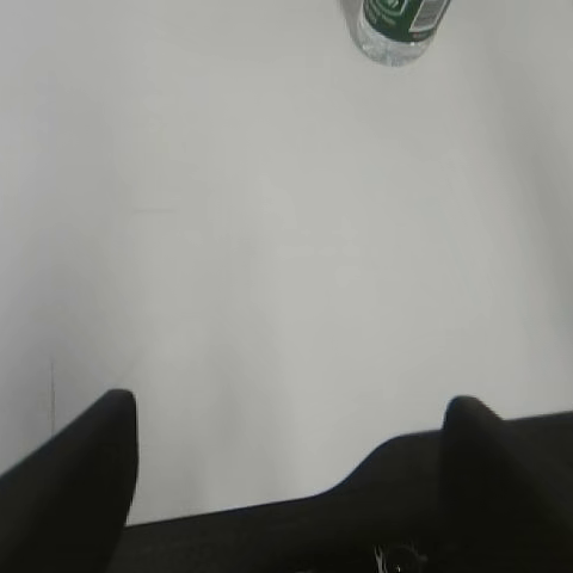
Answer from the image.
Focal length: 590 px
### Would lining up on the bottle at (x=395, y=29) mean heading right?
yes

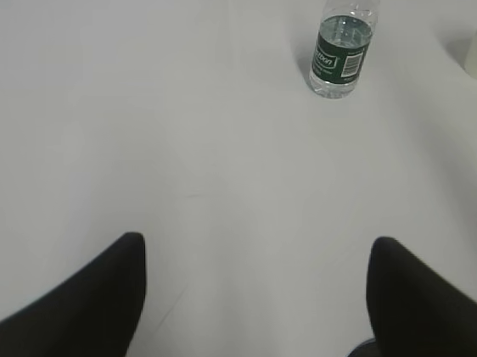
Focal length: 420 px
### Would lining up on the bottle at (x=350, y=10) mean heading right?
yes

